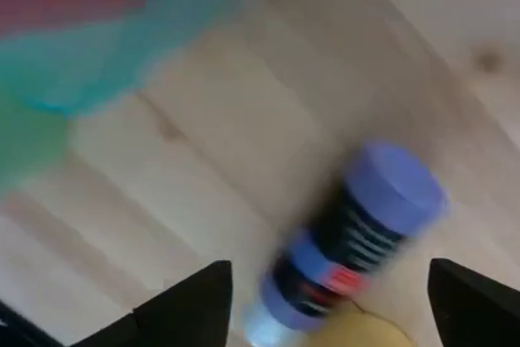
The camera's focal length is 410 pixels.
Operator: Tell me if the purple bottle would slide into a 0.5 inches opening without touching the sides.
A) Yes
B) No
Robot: B
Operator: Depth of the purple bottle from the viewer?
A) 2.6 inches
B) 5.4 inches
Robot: B
